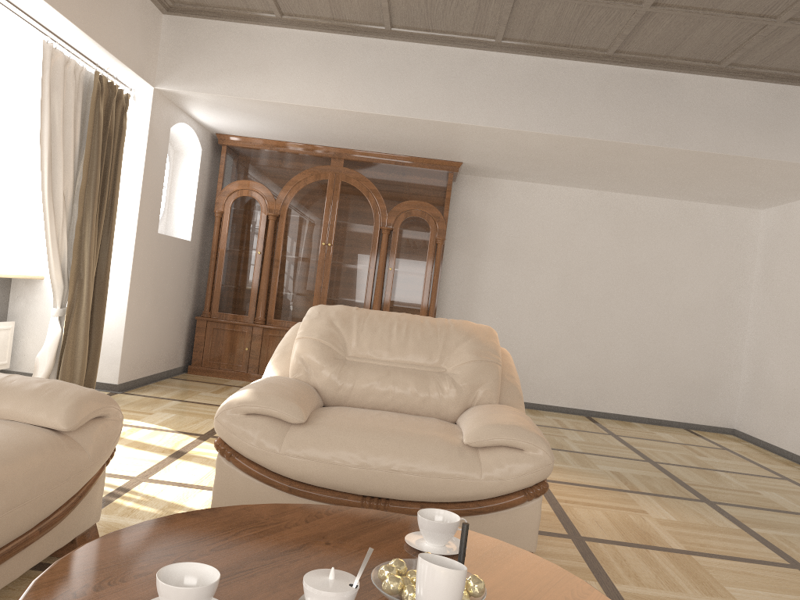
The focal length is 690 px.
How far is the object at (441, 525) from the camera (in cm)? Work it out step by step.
Edge pixels: (417, 520), (461, 520)
True size: about 10.5 cm
Size in the image = 461 - 417 = 44 px
Depth = focal length * true size / size in the image = 690 * 10.5 / 44 = 164.7 cm
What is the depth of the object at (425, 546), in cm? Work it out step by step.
Edge pixels: (404, 539), (458, 547)
True size: about 13.1 cm
Size in the image = sqrt((458 - 404)^2 + (547 - 539)^2) = 55 px
Depth = focal length * true size / size in the image = 690 * 13.1 / 55 = 164.3 cm
